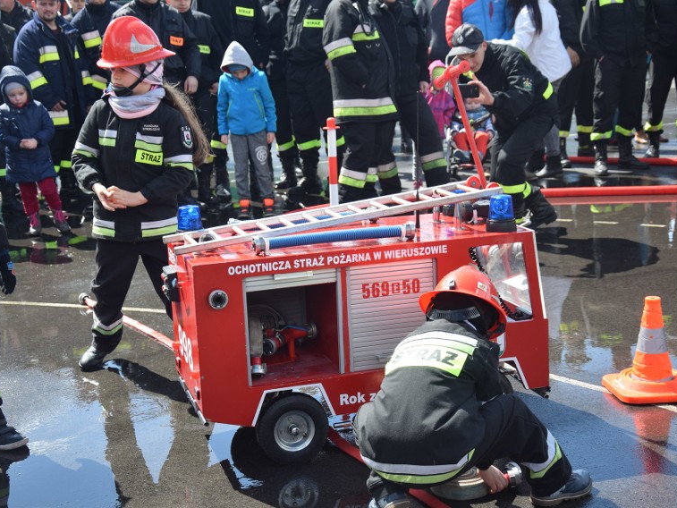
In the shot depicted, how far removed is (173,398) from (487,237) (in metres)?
2.20

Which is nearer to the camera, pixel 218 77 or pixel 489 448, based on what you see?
pixel 489 448

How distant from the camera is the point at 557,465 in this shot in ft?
12.8

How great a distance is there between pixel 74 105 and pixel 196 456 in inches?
277

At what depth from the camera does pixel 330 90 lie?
34.1ft

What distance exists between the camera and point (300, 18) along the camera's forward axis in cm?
1016

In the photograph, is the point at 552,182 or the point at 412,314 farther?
the point at 552,182

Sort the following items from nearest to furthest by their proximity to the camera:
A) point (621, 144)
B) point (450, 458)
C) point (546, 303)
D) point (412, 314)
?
point (450, 458)
point (412, 314)
point (546, 303)
point (621, 144)

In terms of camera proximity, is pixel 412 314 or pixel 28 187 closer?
pixel 412 314

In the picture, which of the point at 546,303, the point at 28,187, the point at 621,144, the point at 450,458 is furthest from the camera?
the point at 621,144

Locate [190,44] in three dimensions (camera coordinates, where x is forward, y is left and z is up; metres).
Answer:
(9.89, 1.68, 2.39)

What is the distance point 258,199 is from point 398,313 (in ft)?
21.0

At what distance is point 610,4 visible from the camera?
1060 centimetres

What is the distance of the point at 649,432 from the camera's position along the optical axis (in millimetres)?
4615

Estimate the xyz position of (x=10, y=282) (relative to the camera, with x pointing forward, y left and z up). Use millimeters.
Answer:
(5058, 1915, -164)

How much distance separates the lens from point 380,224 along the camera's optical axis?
5.12m

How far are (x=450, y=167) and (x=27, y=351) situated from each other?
21.9 feet

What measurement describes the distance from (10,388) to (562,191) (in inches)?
266

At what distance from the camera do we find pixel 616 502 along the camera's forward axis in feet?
13.0

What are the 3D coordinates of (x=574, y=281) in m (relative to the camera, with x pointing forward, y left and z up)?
(7.24, -1.97, -0.23)

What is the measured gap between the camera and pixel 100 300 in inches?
225

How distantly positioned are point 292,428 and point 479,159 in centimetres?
300

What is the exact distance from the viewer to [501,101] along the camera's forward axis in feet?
25.0
